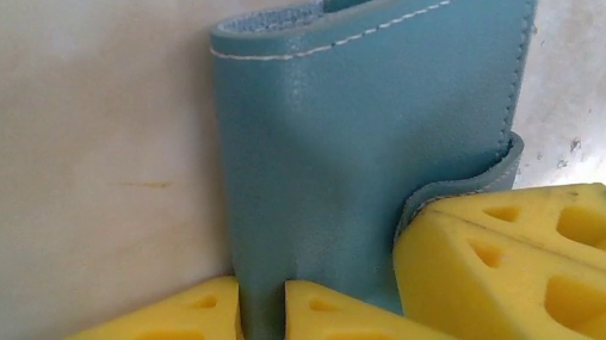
offset from gripper axis to the card holder at <364, 138> (centimeters; positive means right and down) ... 2, -3
